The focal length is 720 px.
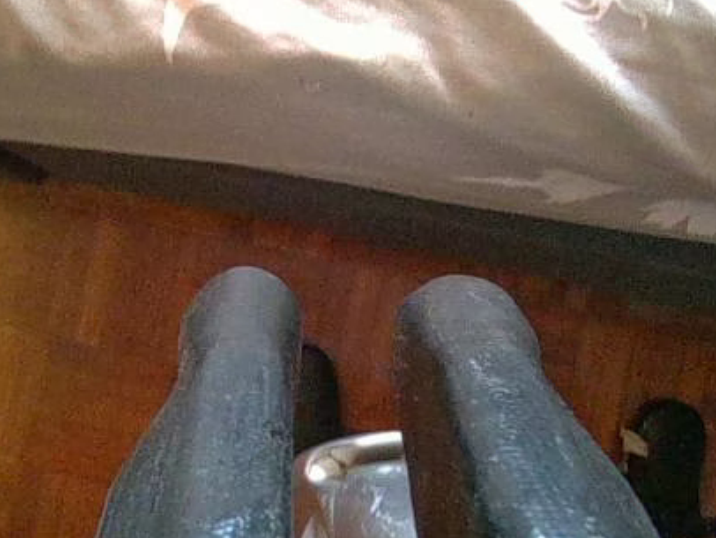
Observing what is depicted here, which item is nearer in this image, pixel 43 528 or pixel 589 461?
pixel 589 461

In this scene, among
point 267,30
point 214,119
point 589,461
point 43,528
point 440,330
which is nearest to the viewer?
point 589,461

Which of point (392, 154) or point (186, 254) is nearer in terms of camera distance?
point (392, 154)

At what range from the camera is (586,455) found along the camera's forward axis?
6.6 centimetres

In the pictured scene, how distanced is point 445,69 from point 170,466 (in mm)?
246

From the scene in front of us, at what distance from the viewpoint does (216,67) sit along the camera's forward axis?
28.3 cm

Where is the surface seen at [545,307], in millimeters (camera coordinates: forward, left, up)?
(695, -179, -38)

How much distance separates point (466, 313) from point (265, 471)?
36 mm

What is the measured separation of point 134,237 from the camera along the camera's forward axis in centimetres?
66.0

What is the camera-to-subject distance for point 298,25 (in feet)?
0.899

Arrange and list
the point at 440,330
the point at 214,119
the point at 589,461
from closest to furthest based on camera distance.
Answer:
1. the point at 589,461
2. the point at 440,330
3. the point at 214,119

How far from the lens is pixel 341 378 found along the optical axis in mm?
671

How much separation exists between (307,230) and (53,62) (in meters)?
0.397

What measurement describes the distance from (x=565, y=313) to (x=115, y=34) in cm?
52.9

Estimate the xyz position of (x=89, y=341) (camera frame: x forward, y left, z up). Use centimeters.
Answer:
(65.0, 25.5, -6.9)

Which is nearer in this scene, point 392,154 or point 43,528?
point 392,154

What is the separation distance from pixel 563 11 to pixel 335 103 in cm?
9.3

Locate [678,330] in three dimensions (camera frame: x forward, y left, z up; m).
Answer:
(0.700, -0.306, -0.060)

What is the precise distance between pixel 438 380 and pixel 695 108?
251 millimetres

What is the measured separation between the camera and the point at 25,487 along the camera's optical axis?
643 mm

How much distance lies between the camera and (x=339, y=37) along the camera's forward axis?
276 mm

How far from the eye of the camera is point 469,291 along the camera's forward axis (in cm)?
9.2

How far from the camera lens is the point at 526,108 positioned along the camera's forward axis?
0.289 meters
